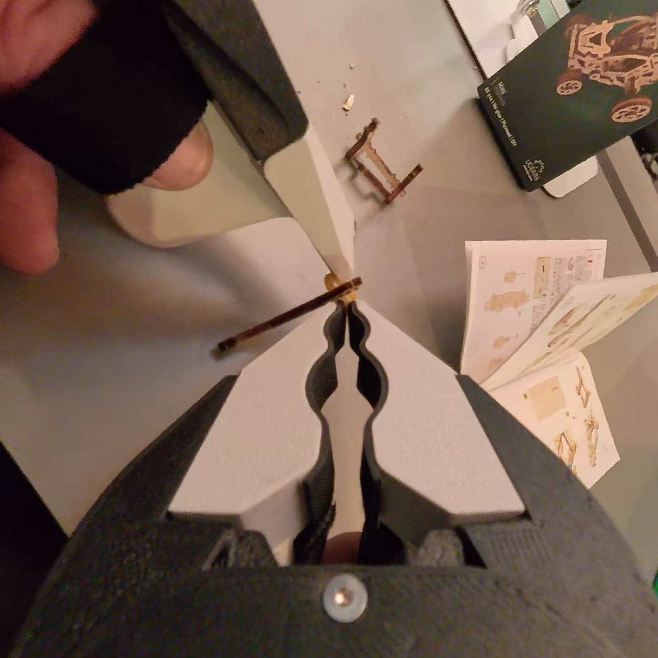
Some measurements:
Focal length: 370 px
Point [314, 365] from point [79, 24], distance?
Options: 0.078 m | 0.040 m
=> 0.078 m
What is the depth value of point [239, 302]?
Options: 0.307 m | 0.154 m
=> 0.154 m
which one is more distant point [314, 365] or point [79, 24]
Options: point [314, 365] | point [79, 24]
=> point [314, 365]
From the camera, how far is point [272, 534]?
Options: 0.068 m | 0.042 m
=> 0.068 m
